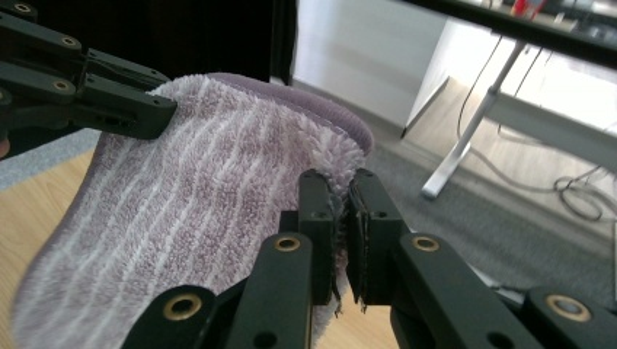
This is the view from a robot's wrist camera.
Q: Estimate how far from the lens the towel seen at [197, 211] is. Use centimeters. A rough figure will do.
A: Estimated at 16 centimeters.
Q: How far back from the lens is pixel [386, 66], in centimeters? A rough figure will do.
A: Close to 150 centimeters.
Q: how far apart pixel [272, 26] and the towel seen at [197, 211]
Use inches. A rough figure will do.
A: Just about 49 inches.
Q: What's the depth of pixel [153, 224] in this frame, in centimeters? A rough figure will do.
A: Close to 16 centimeters.
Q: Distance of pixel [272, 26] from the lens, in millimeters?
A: The camera is 1254 millimeters from pixel [272, 26].
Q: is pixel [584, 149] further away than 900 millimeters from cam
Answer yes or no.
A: Yes
